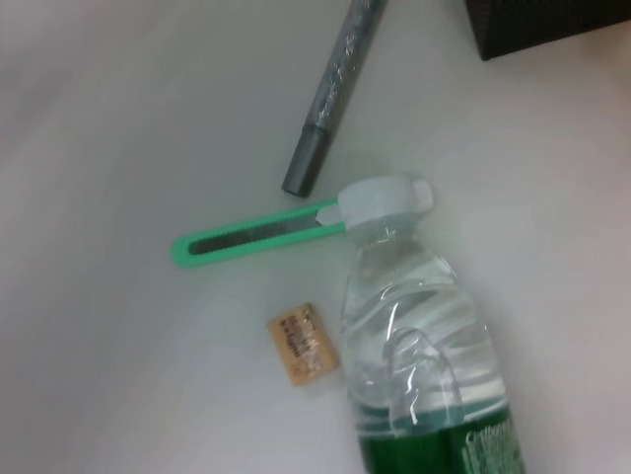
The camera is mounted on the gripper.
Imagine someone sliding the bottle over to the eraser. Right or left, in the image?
left

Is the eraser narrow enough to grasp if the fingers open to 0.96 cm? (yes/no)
no

